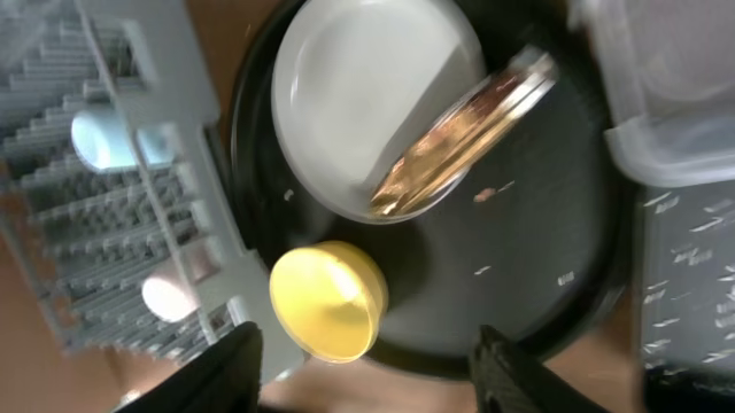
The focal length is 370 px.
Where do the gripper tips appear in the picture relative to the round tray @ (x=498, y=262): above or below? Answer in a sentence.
The gripper tips appear below the round tray @ (x=498, y=262) in the picture.

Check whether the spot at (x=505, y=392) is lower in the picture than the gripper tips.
Yes.

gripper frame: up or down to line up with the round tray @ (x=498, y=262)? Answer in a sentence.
In the end effector's frame, pointing straight at the round tray @ (x=498, y=262) requires the gripper to move down.

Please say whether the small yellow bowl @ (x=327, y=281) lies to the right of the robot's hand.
No

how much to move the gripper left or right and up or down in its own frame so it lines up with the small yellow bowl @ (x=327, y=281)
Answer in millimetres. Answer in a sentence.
The in-plane displacement from the gripper axis to the small yellow bowl @ (x=327, y=281) amounts to 40 millimetres left and 164 millimetres down.

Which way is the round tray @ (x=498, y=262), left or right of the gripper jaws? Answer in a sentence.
To reach the round tray @ (x=498, y=262), the hand has to go right.

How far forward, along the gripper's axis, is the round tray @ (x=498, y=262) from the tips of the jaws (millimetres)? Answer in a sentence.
The round tray @ (x=498, y=262) lies ahead of the gripper tips, along the gripper axis, by 184 millimetres.

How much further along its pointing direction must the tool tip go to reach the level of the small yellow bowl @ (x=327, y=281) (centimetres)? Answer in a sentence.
For the fingertips to be even with the small yellow bowl @ (x=327, y=281), the arm must advance 25.2 centimetres.

